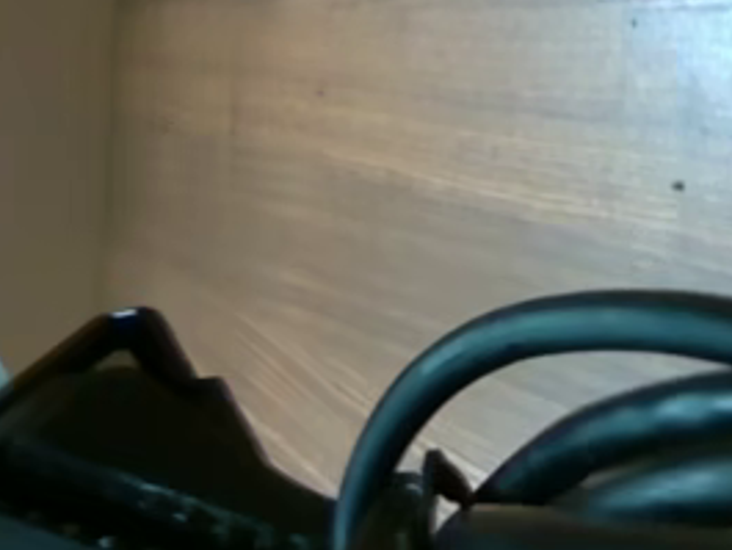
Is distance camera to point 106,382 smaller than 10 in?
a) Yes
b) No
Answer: a
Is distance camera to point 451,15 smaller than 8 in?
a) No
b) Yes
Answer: a
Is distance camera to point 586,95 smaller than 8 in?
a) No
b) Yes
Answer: a
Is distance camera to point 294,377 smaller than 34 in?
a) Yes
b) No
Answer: a
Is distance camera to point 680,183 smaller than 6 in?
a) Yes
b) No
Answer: b
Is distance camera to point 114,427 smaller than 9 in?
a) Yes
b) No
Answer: a
